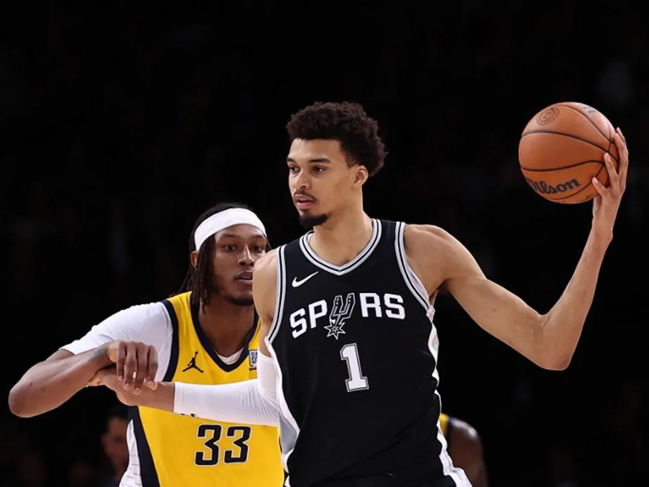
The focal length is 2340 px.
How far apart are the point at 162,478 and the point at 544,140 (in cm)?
255

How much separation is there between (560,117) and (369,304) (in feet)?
3.13

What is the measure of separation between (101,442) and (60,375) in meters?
6.86

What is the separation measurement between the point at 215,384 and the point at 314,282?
1.65 metres

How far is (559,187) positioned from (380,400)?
3.20ft

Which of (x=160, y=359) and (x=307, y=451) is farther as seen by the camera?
(x=160, y=359)

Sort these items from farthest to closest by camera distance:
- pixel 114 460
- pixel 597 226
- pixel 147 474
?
pixel 114 460 → pixel 147 474 → pixel 597 226

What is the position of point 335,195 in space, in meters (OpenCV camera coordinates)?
(0.04, -0.17, 8.35)

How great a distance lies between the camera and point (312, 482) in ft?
26.2

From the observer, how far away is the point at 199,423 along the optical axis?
9.83 meters

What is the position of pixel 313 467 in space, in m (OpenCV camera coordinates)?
(-0.04, 0.76, 8.00)

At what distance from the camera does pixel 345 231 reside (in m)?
8.44

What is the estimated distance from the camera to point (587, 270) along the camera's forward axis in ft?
24.9

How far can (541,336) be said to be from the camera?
775 centimetres

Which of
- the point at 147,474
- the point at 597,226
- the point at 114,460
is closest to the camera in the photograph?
the point at 597,226

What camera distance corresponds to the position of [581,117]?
8.15 meters

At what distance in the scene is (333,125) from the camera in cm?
841

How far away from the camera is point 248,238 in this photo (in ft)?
34.0

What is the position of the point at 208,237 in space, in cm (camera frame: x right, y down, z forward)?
(-52, -3, 1054)

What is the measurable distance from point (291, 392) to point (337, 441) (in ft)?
1.14

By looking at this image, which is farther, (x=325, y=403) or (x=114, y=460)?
(x=114, y=460)

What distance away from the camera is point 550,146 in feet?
26.8

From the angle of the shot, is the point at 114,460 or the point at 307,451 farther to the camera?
the point at 114,460
